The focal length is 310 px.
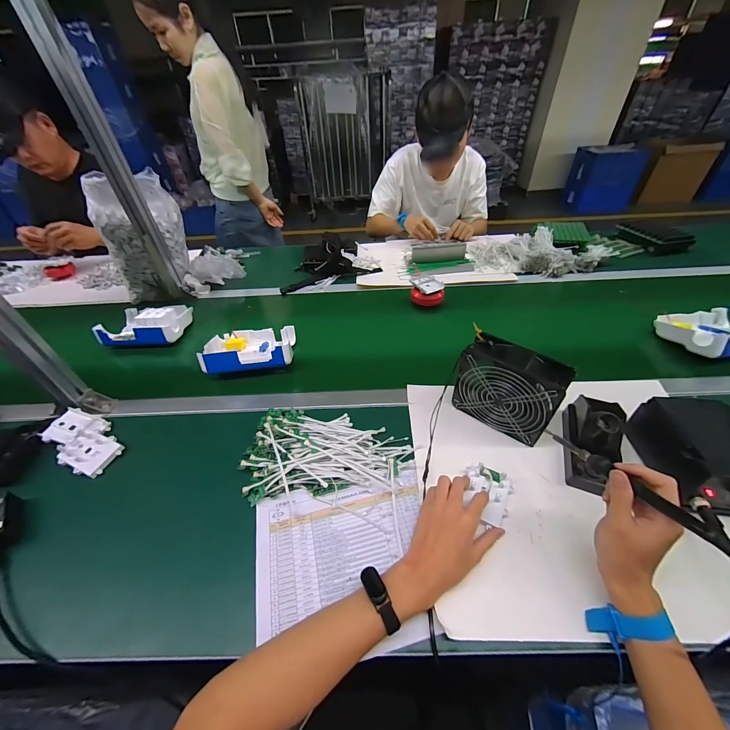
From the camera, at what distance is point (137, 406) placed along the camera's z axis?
63.5 centimetres

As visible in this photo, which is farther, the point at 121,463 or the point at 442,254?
the point at 442,254

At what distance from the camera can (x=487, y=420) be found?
53.2 cm

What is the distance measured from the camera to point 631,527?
1.072 feet

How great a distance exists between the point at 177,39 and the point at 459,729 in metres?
1.821

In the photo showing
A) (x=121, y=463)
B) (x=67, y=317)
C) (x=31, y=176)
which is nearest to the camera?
(x=121, y=463)

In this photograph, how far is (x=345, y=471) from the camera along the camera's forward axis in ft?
1.571

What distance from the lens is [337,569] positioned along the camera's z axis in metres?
0.398

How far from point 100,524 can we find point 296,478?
1.007ft

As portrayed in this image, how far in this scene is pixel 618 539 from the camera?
0.334m

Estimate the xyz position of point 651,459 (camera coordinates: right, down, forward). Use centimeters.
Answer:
(42.9, 14.2, 46.4)

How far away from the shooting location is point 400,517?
0.441m

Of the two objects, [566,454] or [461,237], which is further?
[461,237]

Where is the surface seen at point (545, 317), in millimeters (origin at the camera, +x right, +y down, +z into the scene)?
(540, -143, 927)

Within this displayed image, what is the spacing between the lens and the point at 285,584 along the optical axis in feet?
1.272

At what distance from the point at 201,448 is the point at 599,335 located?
37.98 inches

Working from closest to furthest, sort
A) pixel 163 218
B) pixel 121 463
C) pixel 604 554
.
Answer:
pixel 604 554, pixel 121 463, pixel 163 218

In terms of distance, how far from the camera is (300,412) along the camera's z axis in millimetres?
580

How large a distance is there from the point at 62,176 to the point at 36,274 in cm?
34.7

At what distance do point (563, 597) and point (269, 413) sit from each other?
1.630 feet

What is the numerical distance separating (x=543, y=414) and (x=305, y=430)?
0.377 m

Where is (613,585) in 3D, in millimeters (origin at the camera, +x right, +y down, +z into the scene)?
(269, 239, 336)

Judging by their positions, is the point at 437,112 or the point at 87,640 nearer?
the point at 87,640
